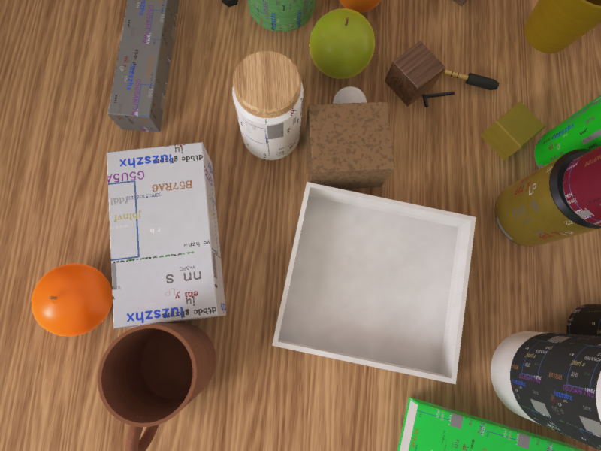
Is the block at pixel column 512, row 131 located more distant from the camera compared to the jar at pixel column 268, row 104? Answer yes or no. Answer: yes
How far is the box at pixel column 164, row 236 from me, looking through this camera? Answer: about 402 mm
Which has the larger depth value, the plug at pixel column 474, row 80 or the point at column 306, row 413? Answer: the plug at pixel column 474, row 80
i need the depth for the point at column 83, row 433 Answer: about 420 mm
